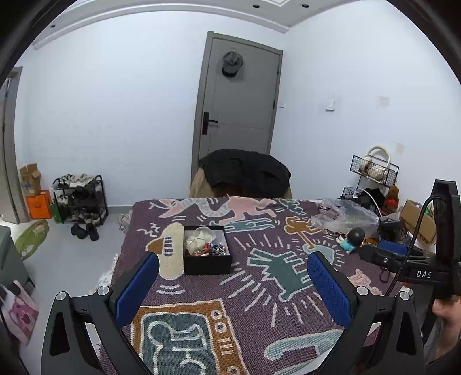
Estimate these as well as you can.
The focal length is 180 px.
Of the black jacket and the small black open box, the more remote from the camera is the black jacket.
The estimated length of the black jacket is 48.3cm.
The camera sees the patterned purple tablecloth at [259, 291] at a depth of 34.0cm.
